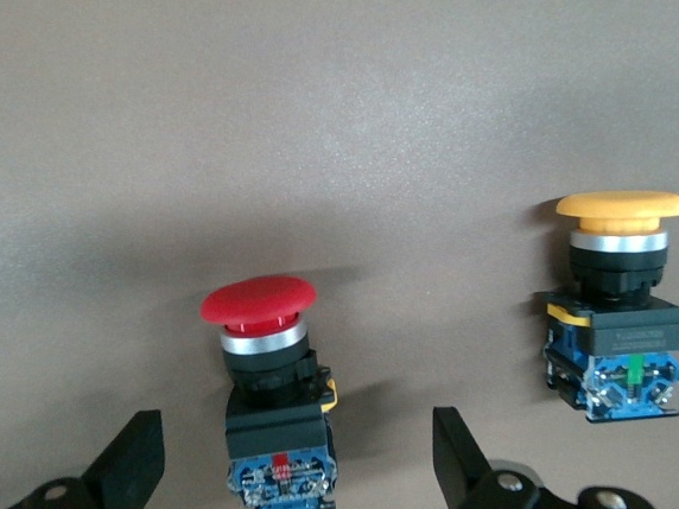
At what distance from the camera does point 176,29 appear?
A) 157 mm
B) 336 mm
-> A
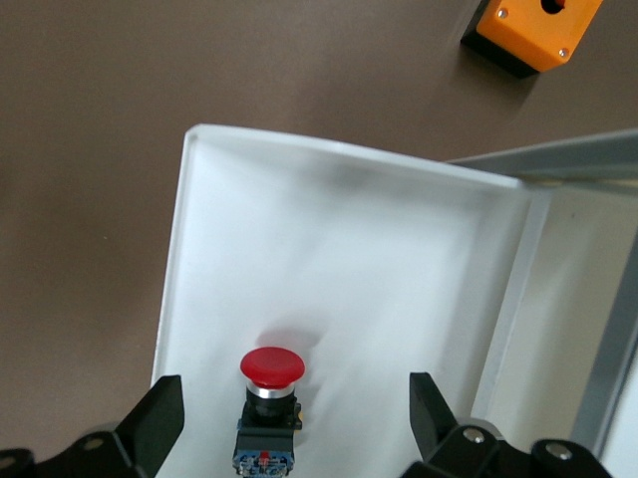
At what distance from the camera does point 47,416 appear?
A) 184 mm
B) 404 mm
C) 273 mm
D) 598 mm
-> B
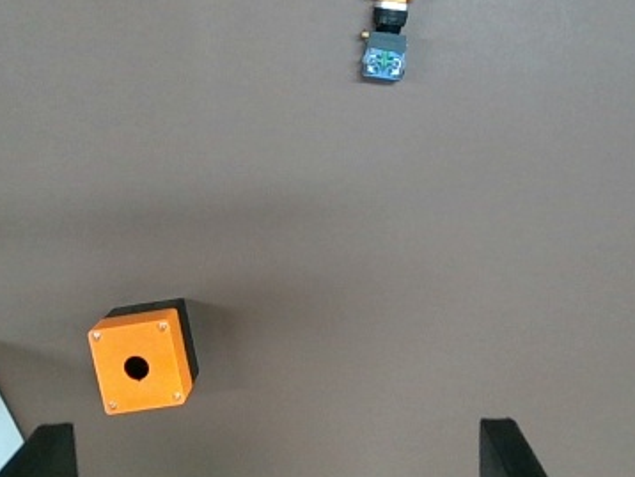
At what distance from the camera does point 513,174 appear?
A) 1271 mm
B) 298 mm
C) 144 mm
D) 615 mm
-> D
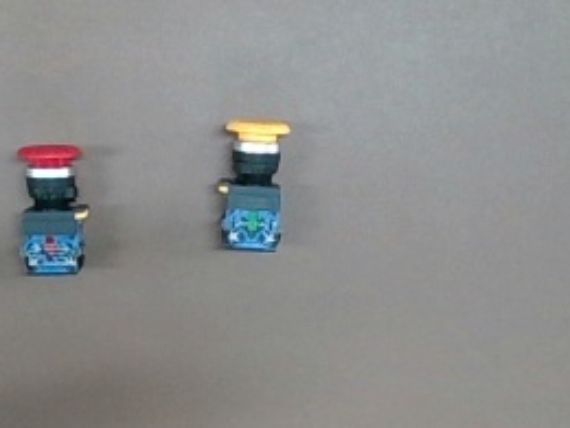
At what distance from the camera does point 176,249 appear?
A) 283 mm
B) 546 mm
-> B
